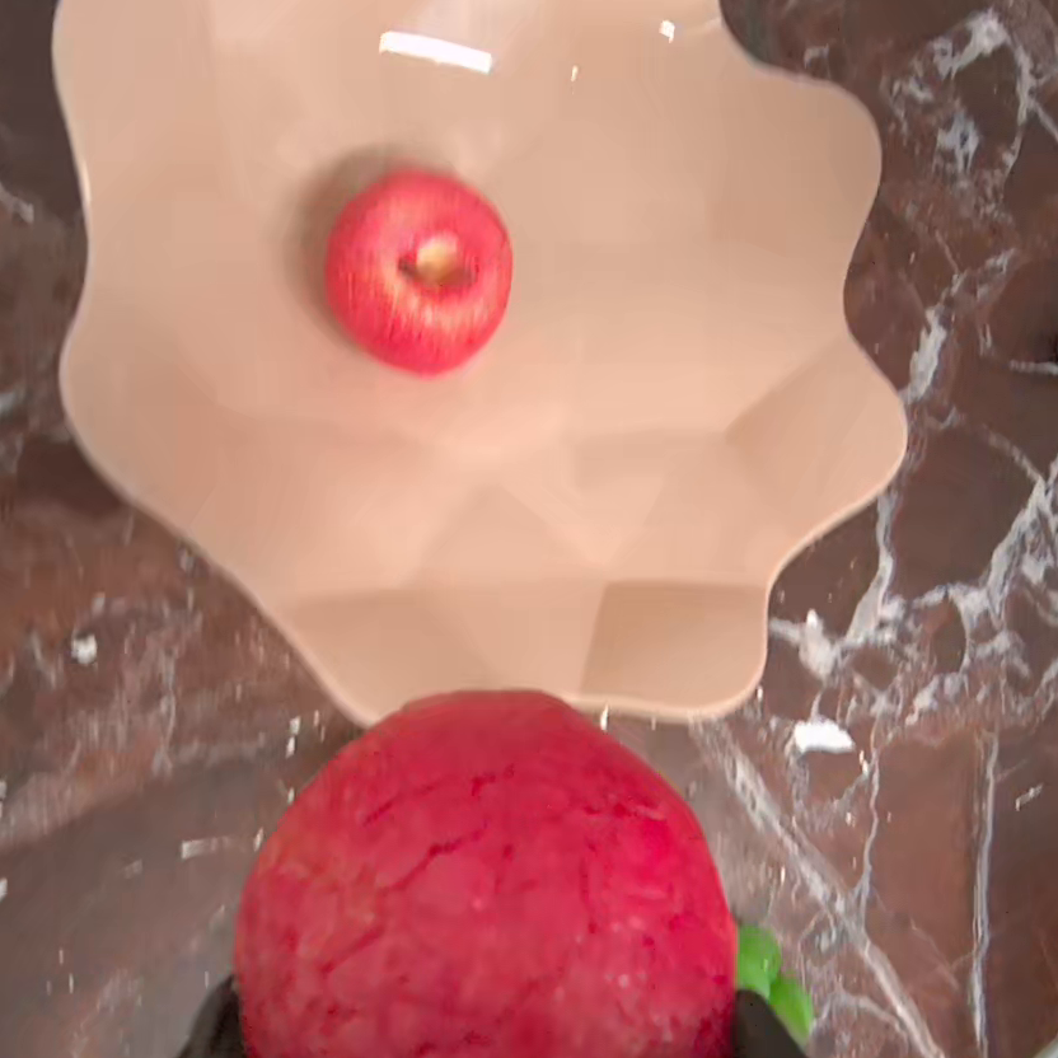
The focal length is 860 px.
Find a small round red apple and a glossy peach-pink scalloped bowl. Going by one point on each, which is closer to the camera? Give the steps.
Small round red apple: at (478, 916), depth ≈ 7.7 cm
Glossy peach-pink scalloped bowl: at (472, 534), depth ≈ 27.5 cm
Comparison: 7.7 < 27.5
Closer to the camera: small round red apple
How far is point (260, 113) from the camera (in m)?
0.26
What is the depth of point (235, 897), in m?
0.26
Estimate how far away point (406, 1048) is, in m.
0.07
